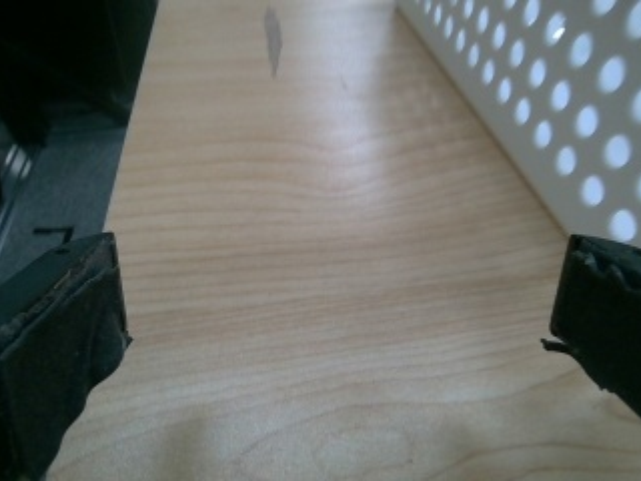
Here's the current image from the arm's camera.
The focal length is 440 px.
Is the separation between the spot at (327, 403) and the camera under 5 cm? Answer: no
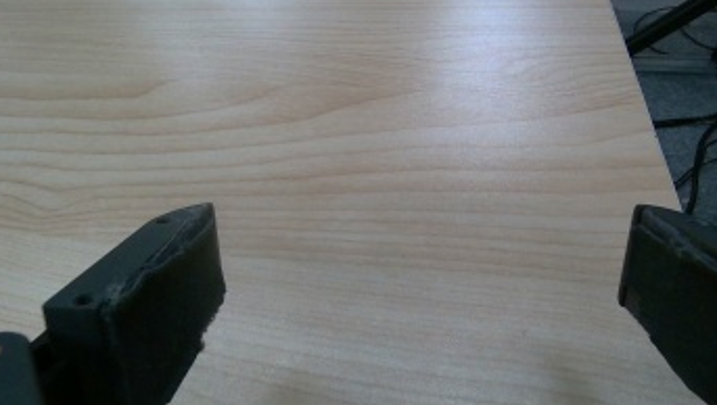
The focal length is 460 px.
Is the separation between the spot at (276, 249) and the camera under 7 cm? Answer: no
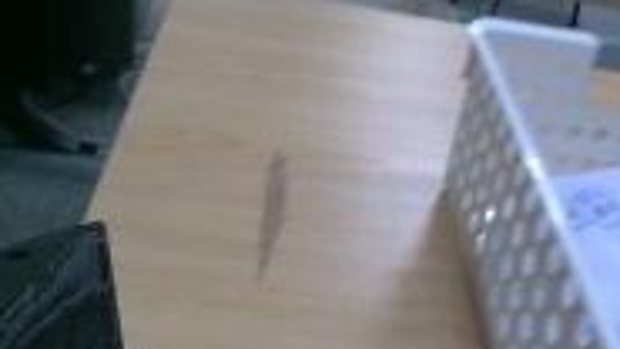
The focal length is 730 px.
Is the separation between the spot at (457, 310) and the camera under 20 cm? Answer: no
